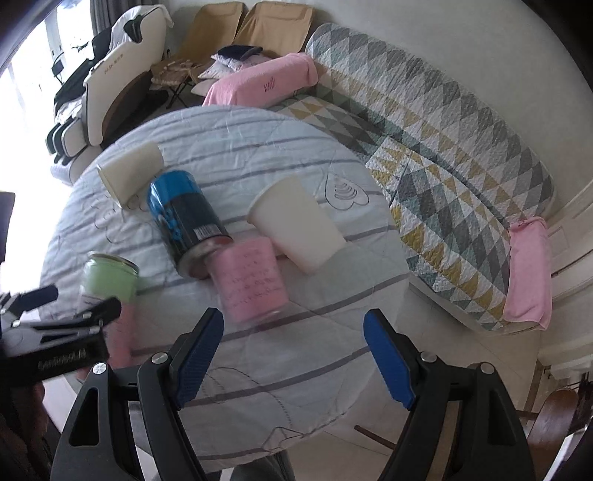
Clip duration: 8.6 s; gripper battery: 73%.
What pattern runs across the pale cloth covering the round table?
Dark stripes
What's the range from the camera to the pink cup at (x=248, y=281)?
Roughly 186 millimeters from the viewpoint.
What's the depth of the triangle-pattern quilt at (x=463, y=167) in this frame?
Looks like 836 millimeters.
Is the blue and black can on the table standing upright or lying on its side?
Lying on its side
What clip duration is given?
The clip duration is 8.6 s.
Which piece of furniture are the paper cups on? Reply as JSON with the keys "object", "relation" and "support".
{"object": "paper cups", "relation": "on", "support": "round table"}
